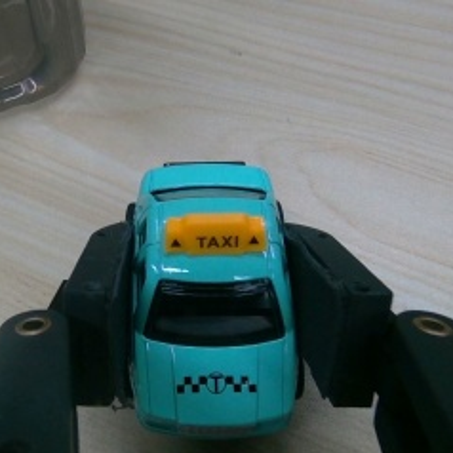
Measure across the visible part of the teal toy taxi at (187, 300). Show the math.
Real size: about 2.9 cm
Opposite edges: (131, 301), (289, 299)
Size in the image = sqrt((289 - 131)^2 + (301 - 299)^2) = 158 px
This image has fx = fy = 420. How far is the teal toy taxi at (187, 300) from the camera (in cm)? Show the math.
Depth = focal length * real size / size in the image = 420 * 2.9 / 158 = 7.7 cm
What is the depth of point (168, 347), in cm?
7.2
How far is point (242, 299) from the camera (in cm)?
7.5
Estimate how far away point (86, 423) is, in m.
0.101
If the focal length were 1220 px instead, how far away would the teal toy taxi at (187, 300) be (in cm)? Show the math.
Depth = focal length * real size / size in the image = 1220 * 2.9 / 158 = 22.4 cm
